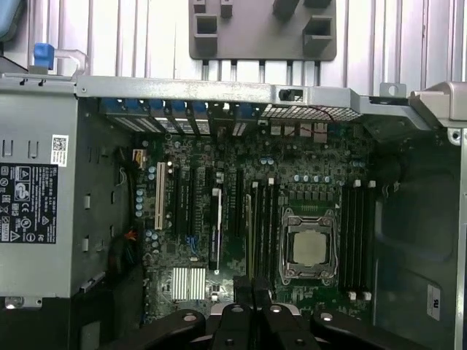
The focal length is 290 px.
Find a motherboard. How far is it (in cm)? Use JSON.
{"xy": [219, 190], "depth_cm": 31.7}
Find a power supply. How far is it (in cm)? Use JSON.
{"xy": [36, 182], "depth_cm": 23.0}
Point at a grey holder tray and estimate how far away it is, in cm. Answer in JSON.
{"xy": [263, 29], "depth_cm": 40.1}
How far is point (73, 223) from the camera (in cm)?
23.4
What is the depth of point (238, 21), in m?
0.399
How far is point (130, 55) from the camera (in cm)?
39.8
